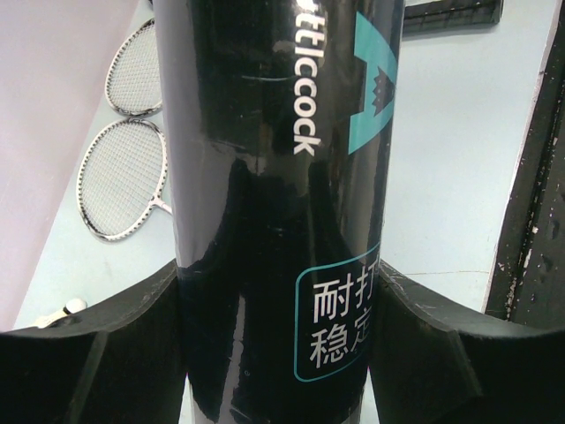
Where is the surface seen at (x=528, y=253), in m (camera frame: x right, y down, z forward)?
(0.196, 0.031, 0.275)

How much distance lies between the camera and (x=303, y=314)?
0.286 ft

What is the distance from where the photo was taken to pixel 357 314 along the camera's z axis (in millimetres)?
96

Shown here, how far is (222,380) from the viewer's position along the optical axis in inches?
3.88

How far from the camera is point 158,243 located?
1.596ft

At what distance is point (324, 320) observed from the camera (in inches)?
3.51

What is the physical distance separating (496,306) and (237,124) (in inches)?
11.38

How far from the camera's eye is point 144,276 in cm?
48.4

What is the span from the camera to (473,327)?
0.217 ft

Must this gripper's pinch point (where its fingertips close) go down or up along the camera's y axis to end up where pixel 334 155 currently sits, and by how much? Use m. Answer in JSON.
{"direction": "up", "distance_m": 0.031}

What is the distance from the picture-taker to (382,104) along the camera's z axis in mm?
83

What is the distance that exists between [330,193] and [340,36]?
1.32 inches

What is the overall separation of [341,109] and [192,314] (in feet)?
0.228

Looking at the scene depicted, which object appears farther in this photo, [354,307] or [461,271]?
[461,271]

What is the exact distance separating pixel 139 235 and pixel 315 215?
1.593ft

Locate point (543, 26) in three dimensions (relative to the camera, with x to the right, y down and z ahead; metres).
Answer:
(0.235, -0.171, 0.312)

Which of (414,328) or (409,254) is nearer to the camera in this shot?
(414,328)

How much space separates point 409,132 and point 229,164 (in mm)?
312

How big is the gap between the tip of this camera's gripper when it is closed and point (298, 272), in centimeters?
6.6

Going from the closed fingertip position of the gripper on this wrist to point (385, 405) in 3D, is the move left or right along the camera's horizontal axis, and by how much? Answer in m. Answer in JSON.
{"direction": "right", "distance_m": 0.032}

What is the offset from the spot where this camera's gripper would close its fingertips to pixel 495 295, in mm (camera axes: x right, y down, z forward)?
(175, 49, 131)

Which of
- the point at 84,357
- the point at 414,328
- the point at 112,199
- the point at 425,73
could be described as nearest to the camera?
the point at 84,357

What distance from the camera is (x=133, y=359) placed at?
75 mm

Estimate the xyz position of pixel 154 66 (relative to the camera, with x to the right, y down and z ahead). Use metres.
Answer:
(-0.229, -0.259, 0.600)

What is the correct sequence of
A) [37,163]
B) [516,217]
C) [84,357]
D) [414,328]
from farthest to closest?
[37,163]
[516,217]
[414,328]
[84,357]

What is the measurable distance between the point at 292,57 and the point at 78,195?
0.664 meters
